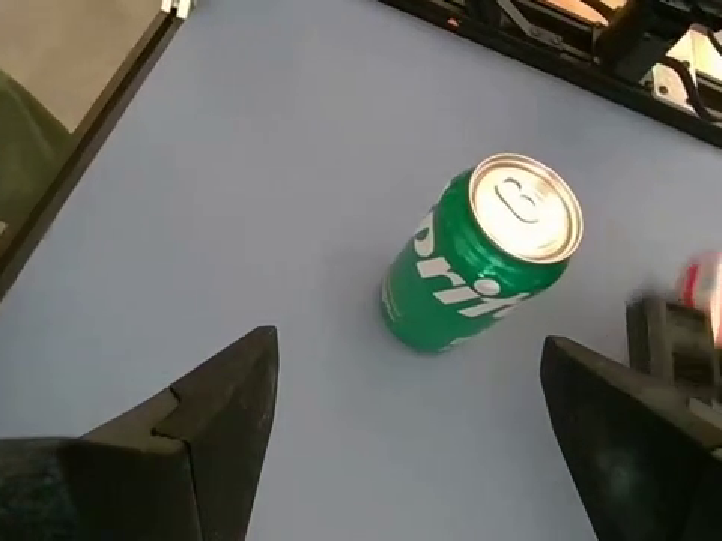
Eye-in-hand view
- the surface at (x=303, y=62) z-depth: 0.372 m
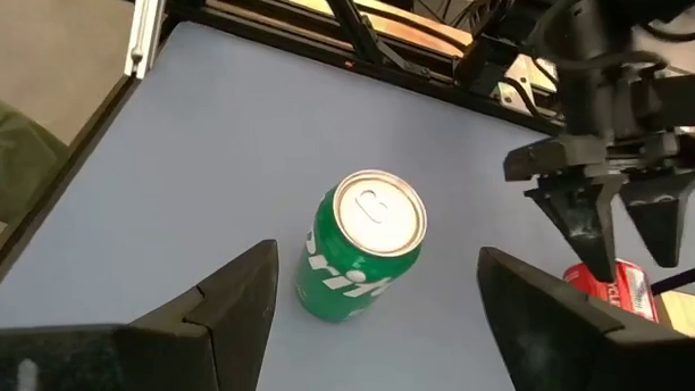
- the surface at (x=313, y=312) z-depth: 0.275 m
